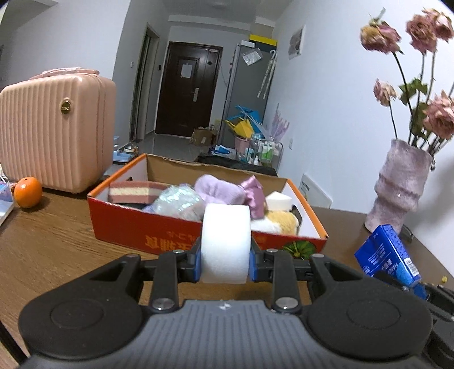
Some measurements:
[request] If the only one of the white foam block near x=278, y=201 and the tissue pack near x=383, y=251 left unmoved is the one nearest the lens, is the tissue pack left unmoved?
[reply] Yes
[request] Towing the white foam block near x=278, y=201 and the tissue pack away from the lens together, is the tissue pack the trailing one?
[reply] Yes
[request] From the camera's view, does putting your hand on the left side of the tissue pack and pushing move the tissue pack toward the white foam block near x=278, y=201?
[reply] No
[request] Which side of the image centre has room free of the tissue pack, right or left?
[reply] Left
